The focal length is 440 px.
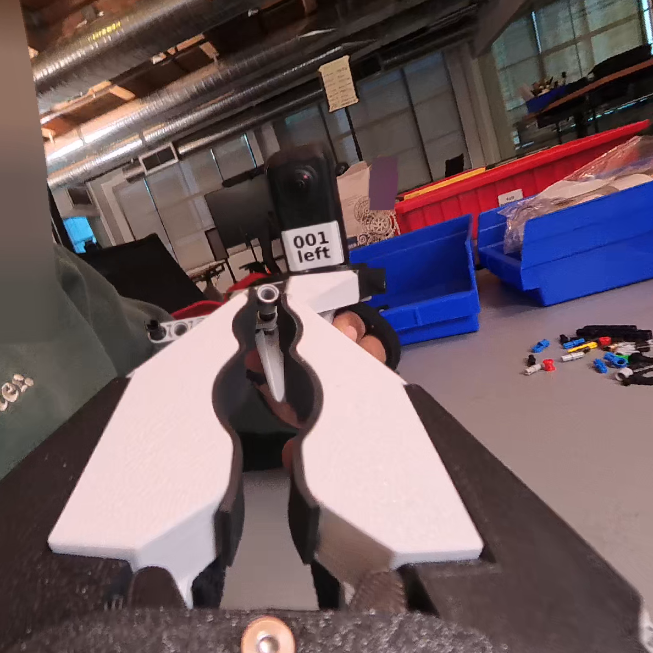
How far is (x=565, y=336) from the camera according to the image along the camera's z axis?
43.7 centimetres

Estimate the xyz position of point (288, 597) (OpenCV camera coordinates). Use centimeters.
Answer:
(-2.2, 14.6, 23.2)

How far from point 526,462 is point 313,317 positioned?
227 mm

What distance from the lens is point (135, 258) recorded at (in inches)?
50.87

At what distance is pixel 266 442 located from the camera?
37.1 cm

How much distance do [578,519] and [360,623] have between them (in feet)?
0.749

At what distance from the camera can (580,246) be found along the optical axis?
1.670 ft

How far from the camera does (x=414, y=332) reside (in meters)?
0.540

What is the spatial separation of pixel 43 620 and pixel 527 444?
0.304m

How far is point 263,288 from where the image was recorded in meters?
0.137

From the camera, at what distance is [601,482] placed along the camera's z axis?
0.257 metres

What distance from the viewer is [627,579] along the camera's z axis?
0.655 feet

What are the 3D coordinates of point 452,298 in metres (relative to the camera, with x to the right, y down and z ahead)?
(0.129, -0.028, 0.500)

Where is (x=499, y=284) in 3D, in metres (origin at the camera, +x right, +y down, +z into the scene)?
(0.245, -0.058, 0.691)

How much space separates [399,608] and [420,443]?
1.19 inches

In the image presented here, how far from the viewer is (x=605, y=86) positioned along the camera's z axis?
2.970m
